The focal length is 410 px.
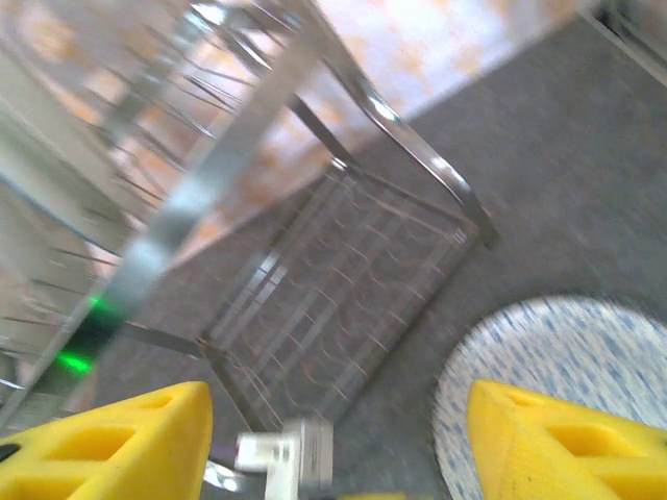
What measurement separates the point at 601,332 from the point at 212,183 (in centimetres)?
38.3

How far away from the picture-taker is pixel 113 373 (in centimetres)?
84.0

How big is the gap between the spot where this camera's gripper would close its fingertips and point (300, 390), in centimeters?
48.0

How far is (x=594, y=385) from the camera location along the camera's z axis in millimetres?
380

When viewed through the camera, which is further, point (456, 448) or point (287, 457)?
point (456, 448)

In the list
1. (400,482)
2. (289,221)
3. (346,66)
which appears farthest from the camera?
(289,221)

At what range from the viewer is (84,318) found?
0.25 m

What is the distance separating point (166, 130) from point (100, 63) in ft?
0.39

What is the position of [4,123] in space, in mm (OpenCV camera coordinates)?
(-190, -70, 230)

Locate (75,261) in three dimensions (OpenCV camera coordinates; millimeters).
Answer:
(-177, 10, 273)

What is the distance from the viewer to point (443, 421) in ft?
1.43

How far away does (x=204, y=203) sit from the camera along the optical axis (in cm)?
26.8

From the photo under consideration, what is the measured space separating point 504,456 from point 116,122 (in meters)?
0.48

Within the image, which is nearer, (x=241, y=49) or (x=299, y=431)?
(x=299, y=431)

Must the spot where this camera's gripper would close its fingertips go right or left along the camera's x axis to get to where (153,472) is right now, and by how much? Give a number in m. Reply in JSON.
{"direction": "left", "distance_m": 0.030}

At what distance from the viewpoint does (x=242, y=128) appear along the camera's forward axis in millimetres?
261

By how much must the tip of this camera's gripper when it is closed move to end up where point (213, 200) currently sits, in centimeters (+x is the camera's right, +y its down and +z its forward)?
(-8.3, -6.6, 17.8)

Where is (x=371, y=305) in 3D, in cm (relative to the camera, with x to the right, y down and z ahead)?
(4.4, 7.8, 53.5)

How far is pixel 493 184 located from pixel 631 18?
31.7cm

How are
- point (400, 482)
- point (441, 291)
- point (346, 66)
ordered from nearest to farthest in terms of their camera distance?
1. point (346, 66)
2. point (400, 482)
3. point (441, 291)

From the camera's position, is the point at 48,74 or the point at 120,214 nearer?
the point at 120,214

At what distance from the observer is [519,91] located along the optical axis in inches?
23.11

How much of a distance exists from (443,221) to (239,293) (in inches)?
13.55

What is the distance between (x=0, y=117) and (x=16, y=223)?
0.214ft

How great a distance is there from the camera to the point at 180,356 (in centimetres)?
74.5

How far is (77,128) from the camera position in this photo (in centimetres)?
24.9

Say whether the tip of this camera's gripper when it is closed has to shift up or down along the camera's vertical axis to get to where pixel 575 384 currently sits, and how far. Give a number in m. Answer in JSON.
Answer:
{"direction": "down", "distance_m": 0.098}
